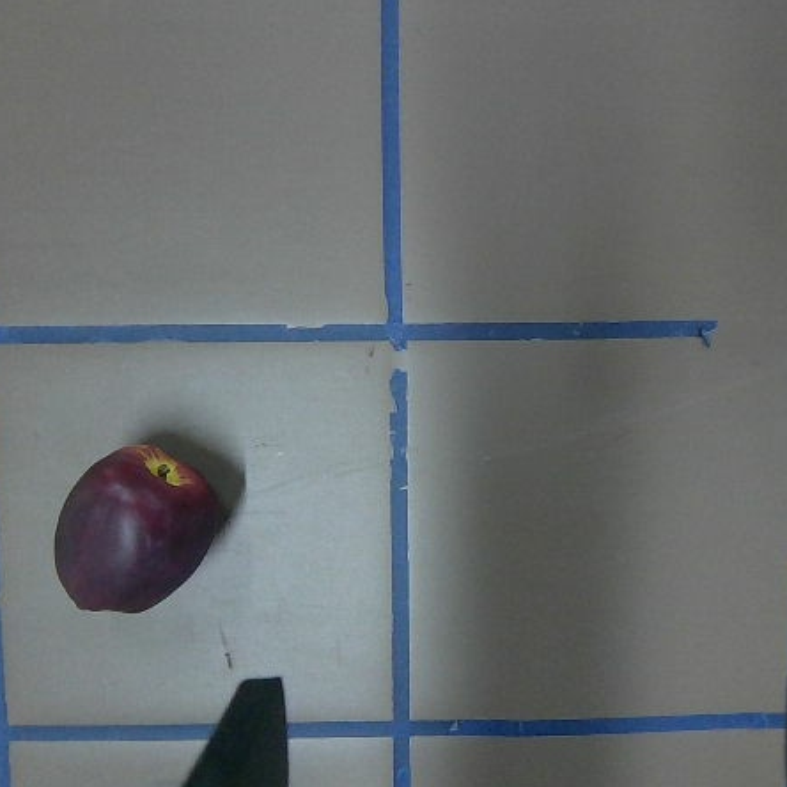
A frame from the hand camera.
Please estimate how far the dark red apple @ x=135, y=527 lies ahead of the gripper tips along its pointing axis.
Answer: 251 millimetres
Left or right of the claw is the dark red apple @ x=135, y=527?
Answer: left
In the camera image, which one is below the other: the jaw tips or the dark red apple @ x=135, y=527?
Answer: the jaw tips
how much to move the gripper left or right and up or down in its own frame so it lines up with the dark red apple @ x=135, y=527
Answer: 182 millimetres left, 37 millimetres down
